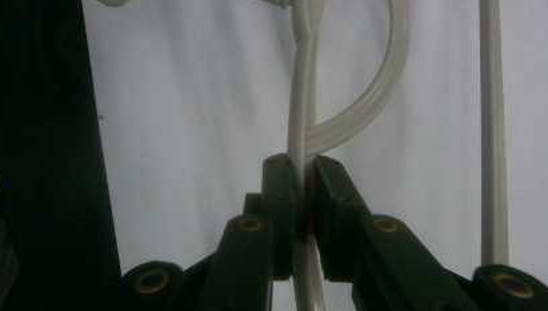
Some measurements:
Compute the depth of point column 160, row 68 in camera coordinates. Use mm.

Approximately 193 millimetres

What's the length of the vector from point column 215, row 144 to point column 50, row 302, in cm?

Approximately 13.7 centimetres

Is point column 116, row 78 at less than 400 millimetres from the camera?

Yes

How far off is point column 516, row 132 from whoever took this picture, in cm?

Approximately 22.6 centimetres

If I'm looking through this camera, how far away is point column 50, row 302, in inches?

Approximately 6.8 inches

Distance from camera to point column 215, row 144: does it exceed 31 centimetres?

No

